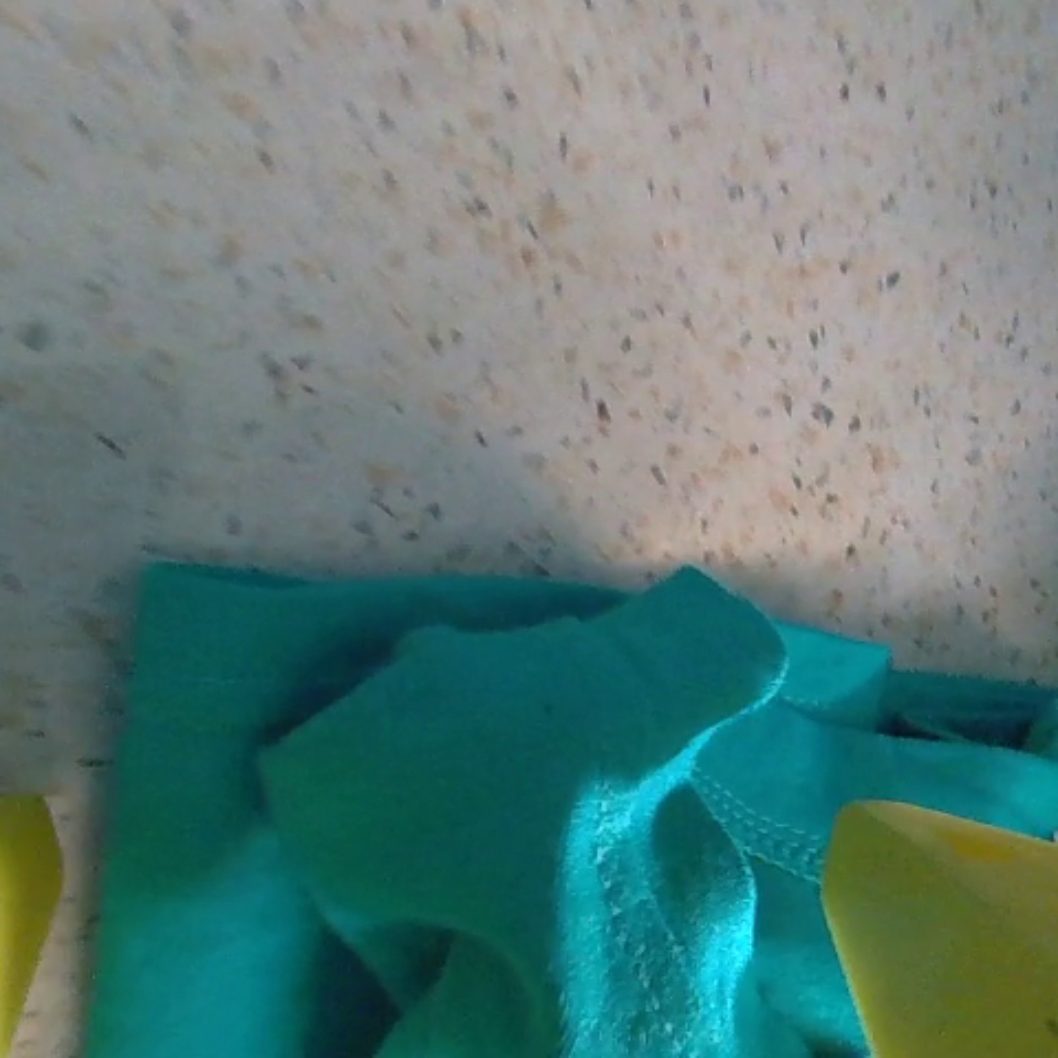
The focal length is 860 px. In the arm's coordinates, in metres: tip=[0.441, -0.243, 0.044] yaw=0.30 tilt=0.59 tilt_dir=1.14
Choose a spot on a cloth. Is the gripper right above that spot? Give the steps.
Cloth: at (444, 816)
Going straight down, the gripper lands at: (439, 842)
Gap right in the picture ≈ -0.002 m
Gap up in the picture ≈ 0.005 m
Picture right, in the arm's axes = (cos(yaw), sin(yaw)) = (cos(0.30), sin(0.30)) = (0.955, 0.296)
Picture up, in the arm's axes = (-sin(yaw), cos(yaw)) = (-0.296, 0.955)
Move = gap right × picture right + gap up × picture up = -0.002 × (0.955, 0.296) + 0.005 × (-0.296, 0.955) = (-0.003, 0.004) m
New position = tip + move = (0.441, -0.243) + (-0.003, 0.004) = (0.438, -0.239) m
Length of the move = √((-0.003)² + 0.004²) = 0.005 m
Lined up (within 0.02 m)? 0.005 < 0.02, so yes
